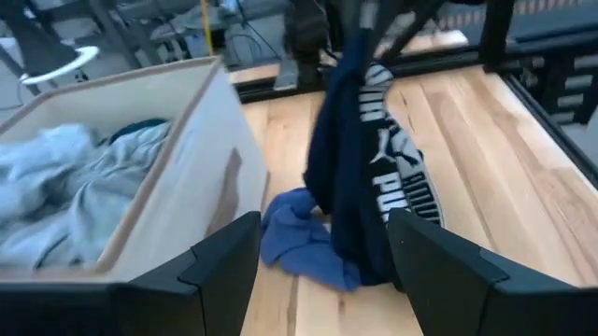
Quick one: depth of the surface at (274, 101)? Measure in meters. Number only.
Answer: 0.733
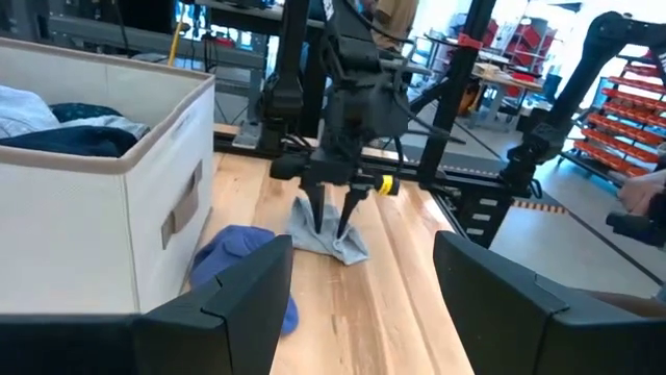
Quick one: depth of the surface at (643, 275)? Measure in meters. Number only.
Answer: 2.610
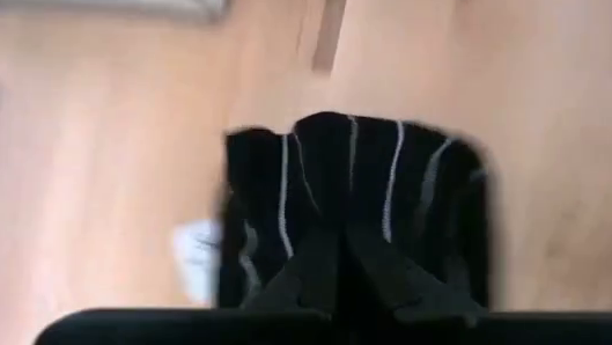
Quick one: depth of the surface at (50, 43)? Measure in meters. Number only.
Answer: 0.205
